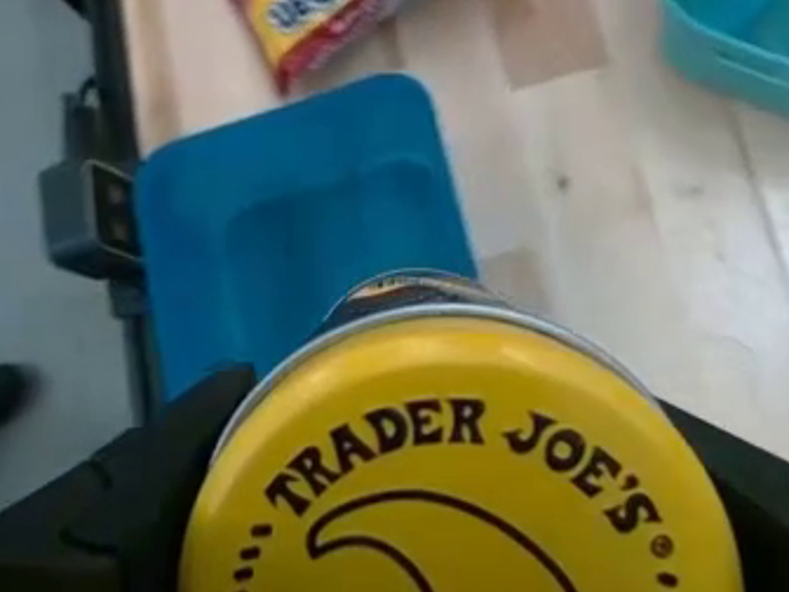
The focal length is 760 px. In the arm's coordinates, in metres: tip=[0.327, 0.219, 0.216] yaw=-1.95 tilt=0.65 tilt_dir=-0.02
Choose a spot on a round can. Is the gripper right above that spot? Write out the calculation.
Round can: pixel (463, 522)
Spot straight below the gripper: (422, 400)
Gap right in the picture: about 0.011 m
Gap up in the picture: about -0.013 m
Picture right, in the arm's axes = (cos(yaw), sin(yaw)) = (cos(-1.95), sin(-1.95)) = (-0.370, -0.929)
Picture up, in the arm's axes = (-sin(yaw), cos(yaw)) = (0.929, -0.370)
Move = gap right * picture right + gap up * picture up = 0.011 * (-0.370, -0.929) + (-0.013) * (0.929, -0.370) = (-0.016, -0.005) m
Goal = tip + move = (0.327, 0.219) + (-0.016, -0.005) = (0.311, 0.214) m
Distance to move = sqrt((-0.016)^2 + (-0.005)^2) = 0.017 m
Lined up (within 0.02 m)? 0.017 < 0.02, so yes
